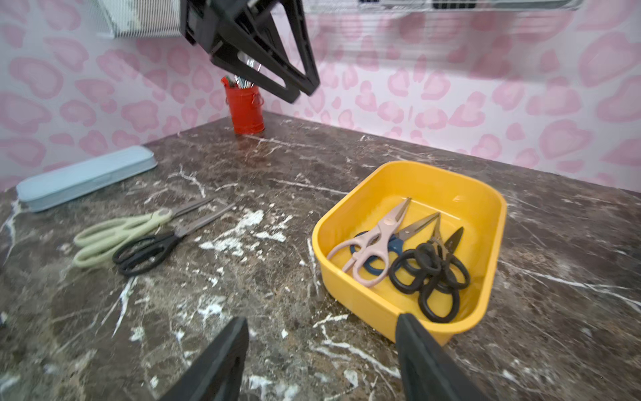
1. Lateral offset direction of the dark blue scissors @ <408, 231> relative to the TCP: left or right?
Right
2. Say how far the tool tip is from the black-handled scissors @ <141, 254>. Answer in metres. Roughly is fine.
0.31 m
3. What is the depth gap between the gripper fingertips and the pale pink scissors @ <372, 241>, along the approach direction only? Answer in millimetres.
182 mm
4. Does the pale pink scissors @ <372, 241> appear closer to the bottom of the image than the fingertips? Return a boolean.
False
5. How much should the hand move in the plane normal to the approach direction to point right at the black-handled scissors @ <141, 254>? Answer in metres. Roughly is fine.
Left: 0.23 m, down: 0.10 m
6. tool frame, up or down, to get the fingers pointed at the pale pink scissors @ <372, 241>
Down
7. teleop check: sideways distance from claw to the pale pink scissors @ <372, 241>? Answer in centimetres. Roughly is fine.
Right: 7 cm
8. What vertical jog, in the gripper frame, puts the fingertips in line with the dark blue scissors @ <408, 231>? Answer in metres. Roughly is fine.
Down: 0.09 m
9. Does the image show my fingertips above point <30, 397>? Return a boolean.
True
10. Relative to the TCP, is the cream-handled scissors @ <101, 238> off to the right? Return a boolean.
False
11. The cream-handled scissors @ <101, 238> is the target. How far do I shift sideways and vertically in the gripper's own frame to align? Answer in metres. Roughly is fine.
Left: 0.31 m, down: 0.10 m
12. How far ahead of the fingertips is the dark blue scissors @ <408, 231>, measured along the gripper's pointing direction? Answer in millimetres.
208 mm
